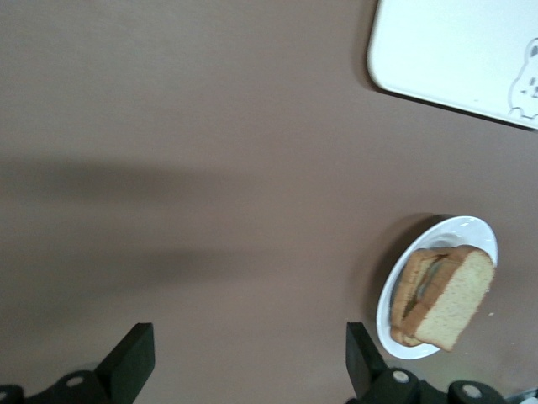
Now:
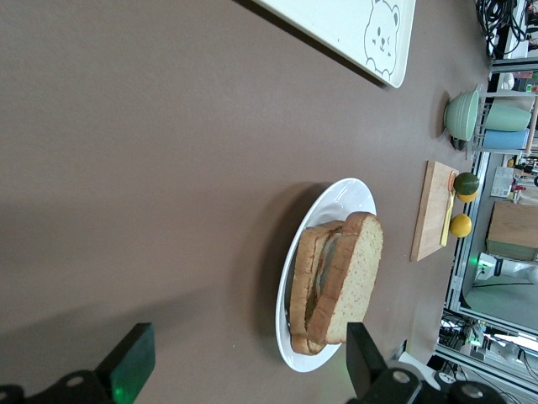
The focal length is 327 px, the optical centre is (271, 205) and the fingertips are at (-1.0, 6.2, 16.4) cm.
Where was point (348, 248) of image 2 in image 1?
[448, 272]
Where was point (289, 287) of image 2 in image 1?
[394, 290]
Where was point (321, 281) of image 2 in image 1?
[423, 292]
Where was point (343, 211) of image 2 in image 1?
[461, 241]
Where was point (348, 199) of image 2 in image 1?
[466, 232]
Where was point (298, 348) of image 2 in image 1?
[394, 337]
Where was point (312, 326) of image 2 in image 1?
[406, 323]
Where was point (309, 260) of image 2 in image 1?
[413, 274]
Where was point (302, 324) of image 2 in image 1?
[399, 319]
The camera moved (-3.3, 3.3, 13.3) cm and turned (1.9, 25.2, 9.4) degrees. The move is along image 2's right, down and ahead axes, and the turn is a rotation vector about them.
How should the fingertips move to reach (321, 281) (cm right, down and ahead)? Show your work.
Match in image 1: (423, 292)
Lens distortion: small
Without the rotation = (423, 292) rotated by (-1.9, -25.2, -9.4) degrees = (282, 282)
Disparity in x = 282 − 321 = -39 px
Pixels from centre = 282 − 271 = 11 px
Depth = (focal length × move right − pixels from centre × move ahead) ÷ disparity = (327 × (-3.3) − 11 × 13.3) ÷ (-39) = (-1079.1 − 146.3) ÷ (-39) = -1225.4 ÷ (-39) = 31.4 cm
Right of the camera = (x − centre x) × depth ÷ focal length = (321 − 271) × 31.4 ÷ 327 = 4.8 cm
Down from the camera = (y − centre y) × depth ÷ focal length = (281 − 205) × 31.4 ÷ 327 = 7.3 cm
Offset = (right, down, depth) − fingertips = (4.8, 7.3, 31.4) − (-1.0, 6.2, 16.4) = (5.8, 1.1, 15.0) cm
Between the fingers? no
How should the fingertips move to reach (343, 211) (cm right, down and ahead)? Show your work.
Match in image 1: (461, 241)
Lens distortion: small
Without the rotation = (461, 241) rotated by (-1.9, -25.2, -9.4) degrees = (304, 230)
Disparity in x = 304 − 343 = -39 px
Pixels from centre = 304 − 271 = 33 px
Depth = (focal length × move right − pixels from centre × move ahead) ÷ disparity = (327 × (-3.3) − 33 × 13.3) ÷ (-39) = (-1079.1 − 438.9) ÷ (-39) = -1518 ÷ (-39) = 38.9 cm
Right of the camera = (x − centre x) × depth ÷ focal length = (343 − 271) × 38.9 ÷ 327 = 8.6 cm
Down from the camera = (y − centre y) × depth ÷ focal length = (211 − 205) × 38.9 ÷ 327 = 0.7 cm
Offset = (right, down, depth) − fingertips = (8.6, 0.7, 38.9) − (-1.0, 6.2, 16.4) = (9.6, -5.5, 22.5) cm
Between the fingers? no
